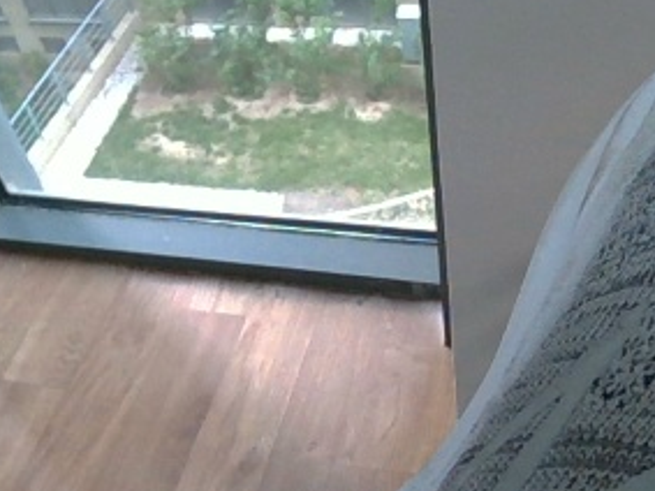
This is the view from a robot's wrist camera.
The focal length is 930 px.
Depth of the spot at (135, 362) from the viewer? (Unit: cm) 123.6
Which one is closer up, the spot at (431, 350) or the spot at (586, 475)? spot at (586, 475)
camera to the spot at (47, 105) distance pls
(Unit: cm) 139.2
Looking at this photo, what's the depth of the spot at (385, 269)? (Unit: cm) 121.6
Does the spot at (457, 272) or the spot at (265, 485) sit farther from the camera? spot at (265, 485)
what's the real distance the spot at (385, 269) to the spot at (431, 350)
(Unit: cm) 12.8
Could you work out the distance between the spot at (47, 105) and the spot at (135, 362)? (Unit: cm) 42.1
